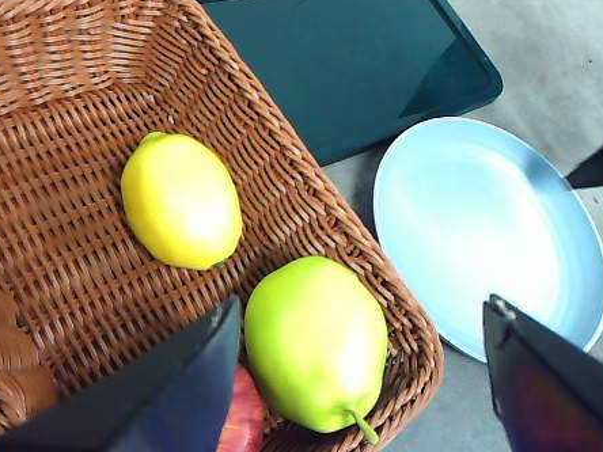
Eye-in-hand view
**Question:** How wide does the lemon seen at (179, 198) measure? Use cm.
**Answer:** 5.7 centimetres

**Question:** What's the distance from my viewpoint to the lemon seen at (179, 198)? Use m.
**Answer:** 0.303 metres

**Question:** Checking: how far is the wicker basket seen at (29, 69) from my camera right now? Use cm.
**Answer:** 34.2 centimetres

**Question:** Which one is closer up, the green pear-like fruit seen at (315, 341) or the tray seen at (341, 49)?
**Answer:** the green pear-like fruit

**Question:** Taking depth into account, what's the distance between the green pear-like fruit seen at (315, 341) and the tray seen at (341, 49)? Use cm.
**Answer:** 27.9 centimetres

